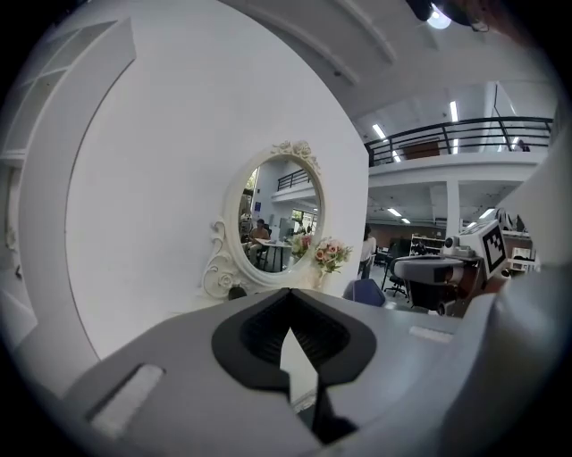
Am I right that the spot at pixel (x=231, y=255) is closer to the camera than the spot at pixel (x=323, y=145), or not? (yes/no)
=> yes
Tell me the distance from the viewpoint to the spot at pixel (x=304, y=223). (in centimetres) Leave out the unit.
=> 70.6
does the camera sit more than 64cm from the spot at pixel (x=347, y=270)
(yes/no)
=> yes
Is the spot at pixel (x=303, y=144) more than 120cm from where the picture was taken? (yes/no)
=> no
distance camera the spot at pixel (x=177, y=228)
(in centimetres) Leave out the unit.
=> 40.1
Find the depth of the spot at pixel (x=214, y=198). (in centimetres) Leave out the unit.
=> 45.8
